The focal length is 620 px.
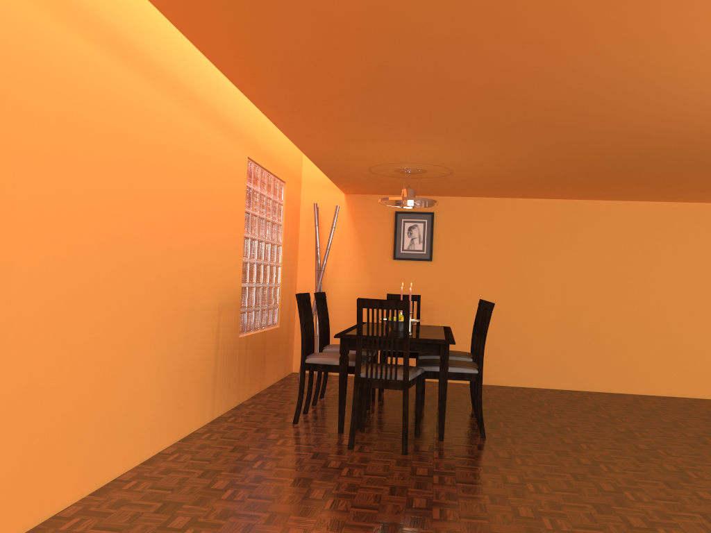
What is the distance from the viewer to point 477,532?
222cm

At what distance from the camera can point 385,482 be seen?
2.73 metres

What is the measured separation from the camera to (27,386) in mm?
2035

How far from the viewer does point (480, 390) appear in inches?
143

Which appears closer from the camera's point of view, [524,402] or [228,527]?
[228,527]

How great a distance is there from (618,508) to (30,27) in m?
2.82

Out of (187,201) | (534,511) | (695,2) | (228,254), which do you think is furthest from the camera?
(228,254)

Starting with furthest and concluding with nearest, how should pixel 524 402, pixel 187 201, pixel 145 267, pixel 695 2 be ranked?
pixel 524 402
pixel 187 201
pixel 145 267
pixel 695 2

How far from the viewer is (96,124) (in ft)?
7.81

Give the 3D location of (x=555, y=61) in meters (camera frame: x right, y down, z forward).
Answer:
(0.72, -0.74, 2.23)

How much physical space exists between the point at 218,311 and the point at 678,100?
269 centimetres

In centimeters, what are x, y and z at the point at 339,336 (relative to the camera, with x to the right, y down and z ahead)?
(-9, 40, 356)

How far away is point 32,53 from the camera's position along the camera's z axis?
1996 millimetres

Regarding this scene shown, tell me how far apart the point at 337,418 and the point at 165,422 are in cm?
123

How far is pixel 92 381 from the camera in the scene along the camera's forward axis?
2.42 m

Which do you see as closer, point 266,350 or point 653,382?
point 266,350

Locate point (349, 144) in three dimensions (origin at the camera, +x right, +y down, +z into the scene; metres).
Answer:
(-0.04, -0.74, 3.73)

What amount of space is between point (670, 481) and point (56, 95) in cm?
310

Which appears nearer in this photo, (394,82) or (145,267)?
(394,82)

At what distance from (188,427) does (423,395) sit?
1.83 meters

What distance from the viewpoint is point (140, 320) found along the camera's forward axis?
2.80 m

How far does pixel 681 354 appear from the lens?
5.40 metres

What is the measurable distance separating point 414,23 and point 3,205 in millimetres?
1400
